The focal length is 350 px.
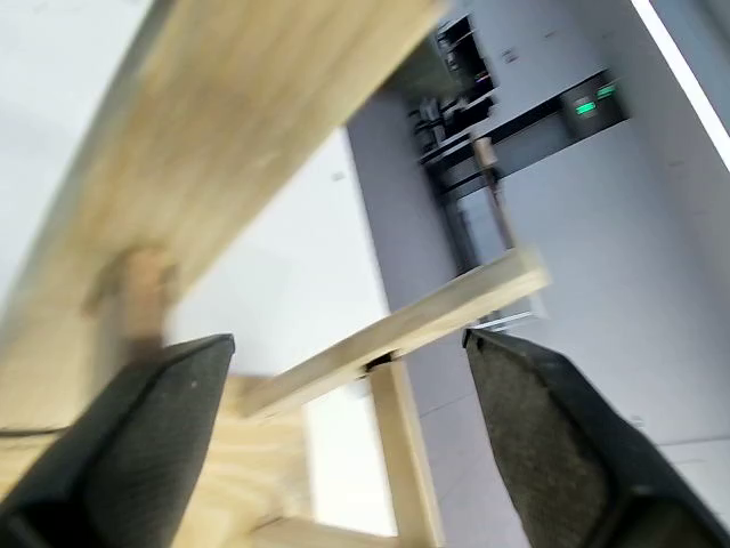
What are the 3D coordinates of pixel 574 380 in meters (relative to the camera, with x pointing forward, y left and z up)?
(0.065, -0.040, -0.015)

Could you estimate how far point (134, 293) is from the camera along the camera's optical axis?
91 millimetres

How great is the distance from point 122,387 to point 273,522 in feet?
0.831

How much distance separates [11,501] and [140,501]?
0.063 ft

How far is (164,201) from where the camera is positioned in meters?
0.090

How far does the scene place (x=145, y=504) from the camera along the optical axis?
0.199 ft

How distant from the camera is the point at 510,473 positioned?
0.250ft

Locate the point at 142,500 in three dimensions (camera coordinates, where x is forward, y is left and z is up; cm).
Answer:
(6.0, 3.8, -3.5)

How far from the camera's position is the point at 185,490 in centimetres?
7.4

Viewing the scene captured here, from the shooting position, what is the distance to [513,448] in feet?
0.244

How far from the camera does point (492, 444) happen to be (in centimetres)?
8.5

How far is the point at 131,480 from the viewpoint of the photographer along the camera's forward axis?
0.057 m

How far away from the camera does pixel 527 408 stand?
7.0cm

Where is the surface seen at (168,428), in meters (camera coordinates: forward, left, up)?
(0.067, 0.037, -0.025)
